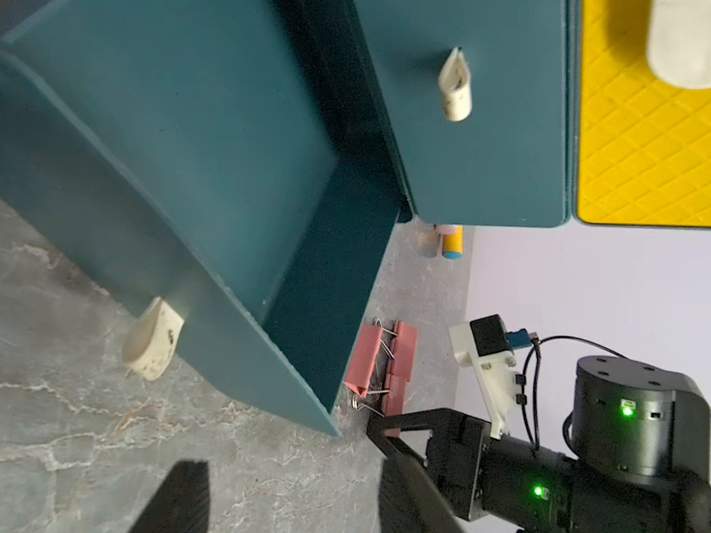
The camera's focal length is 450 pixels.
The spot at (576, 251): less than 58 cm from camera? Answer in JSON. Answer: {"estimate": false}
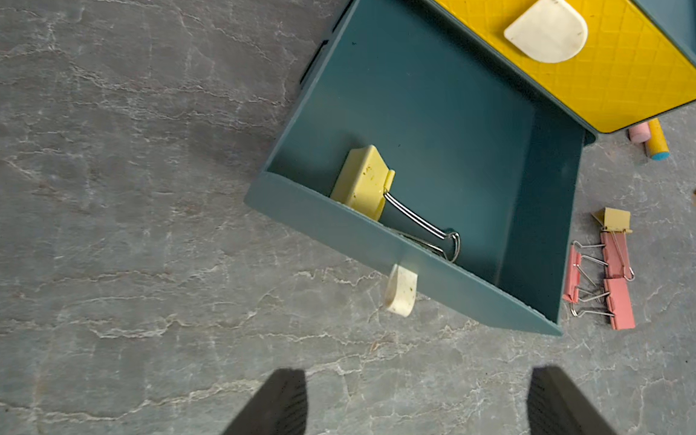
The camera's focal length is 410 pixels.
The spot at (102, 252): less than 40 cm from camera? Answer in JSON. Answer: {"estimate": true}
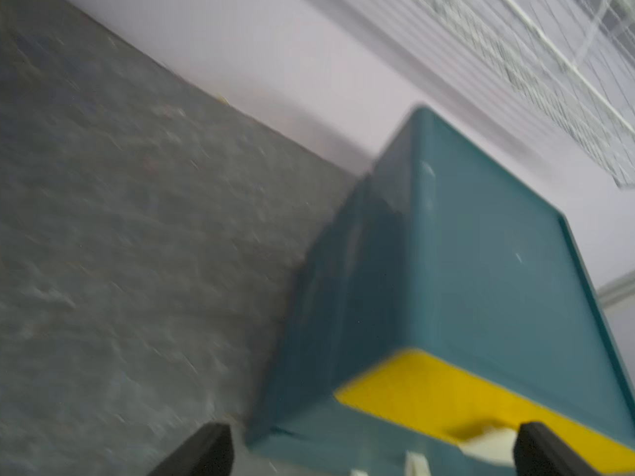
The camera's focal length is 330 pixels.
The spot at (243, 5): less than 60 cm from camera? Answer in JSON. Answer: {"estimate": true}
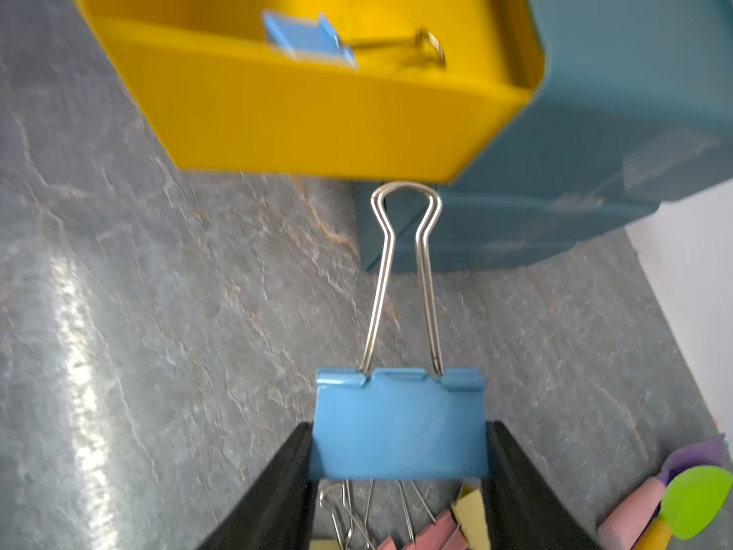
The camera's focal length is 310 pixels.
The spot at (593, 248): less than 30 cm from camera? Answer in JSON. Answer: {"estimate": false}
